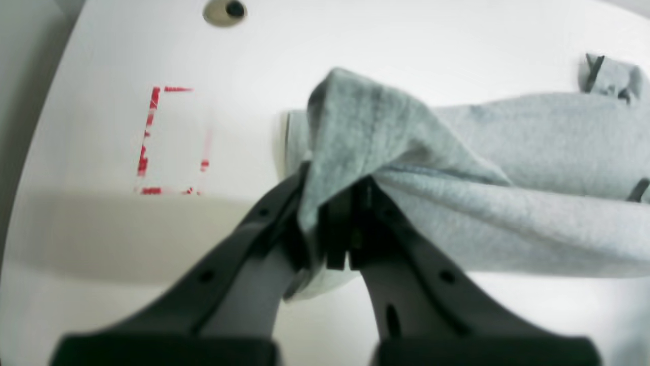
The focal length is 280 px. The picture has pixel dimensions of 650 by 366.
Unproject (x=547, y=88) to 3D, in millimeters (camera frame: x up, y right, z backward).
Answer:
(142, 314, -395)

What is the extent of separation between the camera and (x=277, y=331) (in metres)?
0.274

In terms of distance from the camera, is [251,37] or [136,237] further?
[251,37]

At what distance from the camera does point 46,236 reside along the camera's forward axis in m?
0.301

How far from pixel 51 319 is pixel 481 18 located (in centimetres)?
69.1

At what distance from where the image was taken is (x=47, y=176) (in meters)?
0.326

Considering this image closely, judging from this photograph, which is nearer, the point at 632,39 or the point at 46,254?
the point at 46,254

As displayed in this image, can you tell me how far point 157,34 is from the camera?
0.419m

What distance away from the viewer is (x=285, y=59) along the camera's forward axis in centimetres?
40.7

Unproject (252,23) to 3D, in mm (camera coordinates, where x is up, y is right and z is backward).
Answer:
(257, -124, -434)

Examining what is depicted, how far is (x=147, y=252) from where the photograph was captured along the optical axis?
0.300 m

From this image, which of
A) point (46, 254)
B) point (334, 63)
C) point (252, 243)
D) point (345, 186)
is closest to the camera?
point (252, 243)

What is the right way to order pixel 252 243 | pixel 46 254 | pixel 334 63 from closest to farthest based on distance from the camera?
pixel 252 243, pixel 46 254, pixel 334 63

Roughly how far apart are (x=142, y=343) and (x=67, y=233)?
376mm

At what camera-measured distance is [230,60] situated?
405 mm

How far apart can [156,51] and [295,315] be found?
0.419 metres

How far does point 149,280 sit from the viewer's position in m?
0.289

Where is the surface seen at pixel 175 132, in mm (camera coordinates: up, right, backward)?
(69, -201, -356)

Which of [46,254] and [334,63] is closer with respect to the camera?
[46,254]

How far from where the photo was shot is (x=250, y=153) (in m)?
0.348

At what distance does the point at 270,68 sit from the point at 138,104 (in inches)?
7.25

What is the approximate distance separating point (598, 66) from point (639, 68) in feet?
0.234

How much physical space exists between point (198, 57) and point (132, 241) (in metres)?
0.271
